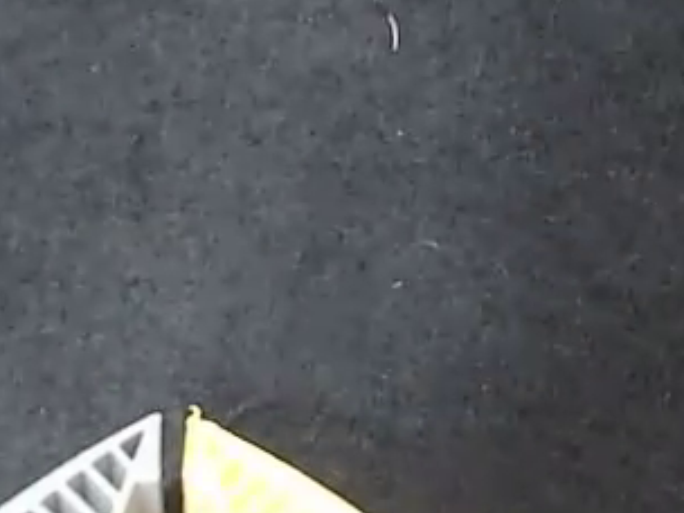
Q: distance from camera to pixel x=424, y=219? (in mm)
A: 142
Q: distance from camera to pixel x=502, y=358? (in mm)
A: 141
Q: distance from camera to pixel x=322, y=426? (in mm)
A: 136
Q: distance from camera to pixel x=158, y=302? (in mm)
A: 136
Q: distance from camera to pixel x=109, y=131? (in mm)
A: 138
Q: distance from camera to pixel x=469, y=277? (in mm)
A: 142
